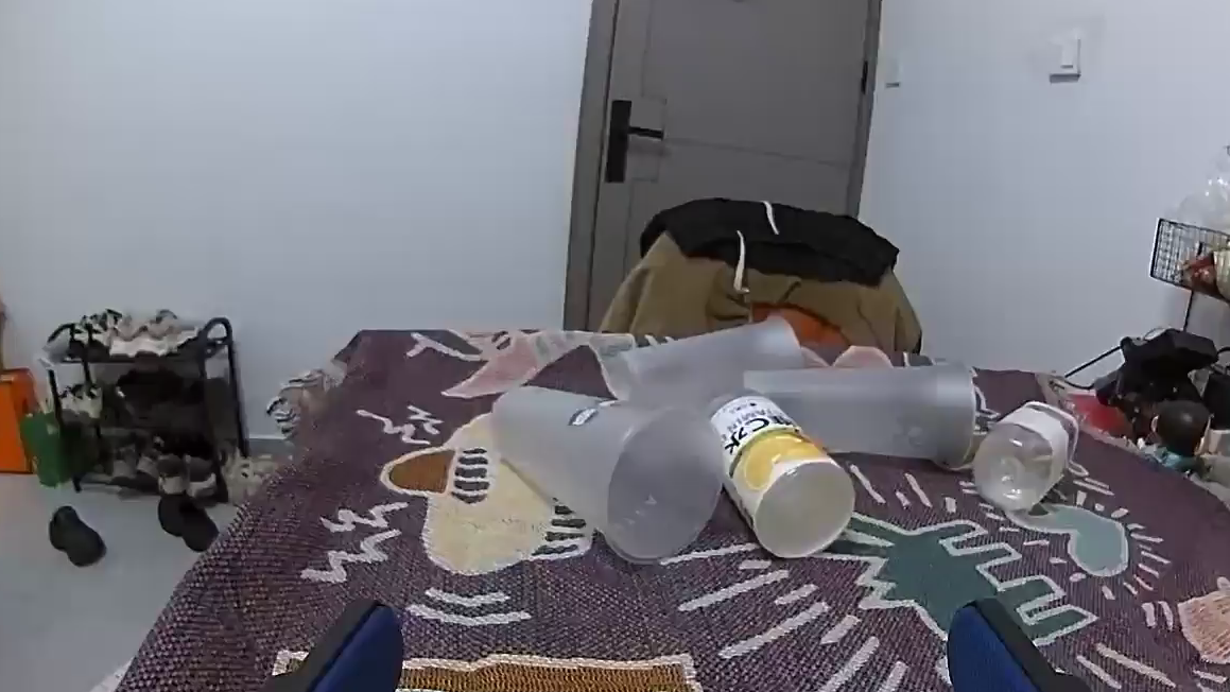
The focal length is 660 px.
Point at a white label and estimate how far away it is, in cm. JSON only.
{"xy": [1044, 428], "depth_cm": 44.0}
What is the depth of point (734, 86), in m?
1.71
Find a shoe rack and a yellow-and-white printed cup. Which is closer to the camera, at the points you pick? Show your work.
Shoe rack: pixel (144, 405), depth ≈ 140.0 cm
Yellow-and-white printed cup: pixel (782, 474), depth ≈ 34.4 cm
Compare the depths: 34.4 < 140.0
Closer to the camera: yellow-and-white printed cup
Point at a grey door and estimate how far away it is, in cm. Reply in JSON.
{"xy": [728, 66], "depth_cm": 167.9}
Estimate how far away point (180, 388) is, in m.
1.45
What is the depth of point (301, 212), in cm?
154.1
